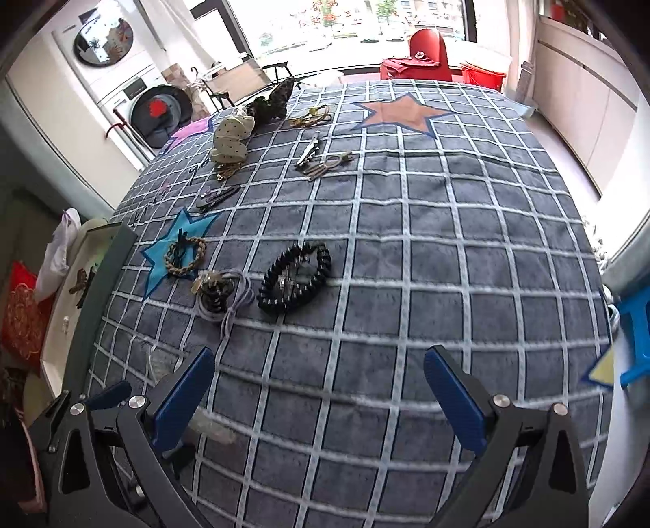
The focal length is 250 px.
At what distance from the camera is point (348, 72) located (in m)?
1.42

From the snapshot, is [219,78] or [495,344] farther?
[219,78]

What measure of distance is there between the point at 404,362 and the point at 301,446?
0.274 ft

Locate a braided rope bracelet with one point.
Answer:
[185,254]

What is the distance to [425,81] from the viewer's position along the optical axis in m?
0.32

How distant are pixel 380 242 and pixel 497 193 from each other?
128 millimetres

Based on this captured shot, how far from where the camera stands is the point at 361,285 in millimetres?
173

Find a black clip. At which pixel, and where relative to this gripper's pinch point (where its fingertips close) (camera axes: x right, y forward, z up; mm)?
(221,297), offset (-79, 62, 21)

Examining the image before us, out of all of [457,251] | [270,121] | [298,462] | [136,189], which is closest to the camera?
[298,462]

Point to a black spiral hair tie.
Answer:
(294,280)

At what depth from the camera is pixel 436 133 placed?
0.769ft

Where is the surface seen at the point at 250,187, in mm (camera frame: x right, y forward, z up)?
(-77, 265, 103)

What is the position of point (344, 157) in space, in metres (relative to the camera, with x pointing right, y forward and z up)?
(0.027, 0.240, 0.127)

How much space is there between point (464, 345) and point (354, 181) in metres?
0.17

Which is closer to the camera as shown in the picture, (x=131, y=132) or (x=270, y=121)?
(x=270, y=121)

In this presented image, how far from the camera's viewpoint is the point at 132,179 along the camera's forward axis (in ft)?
3.18

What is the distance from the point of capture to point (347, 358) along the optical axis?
151mm

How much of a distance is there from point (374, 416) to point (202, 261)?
0.20 metres

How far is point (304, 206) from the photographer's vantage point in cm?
22.4

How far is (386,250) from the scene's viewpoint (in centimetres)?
18.0
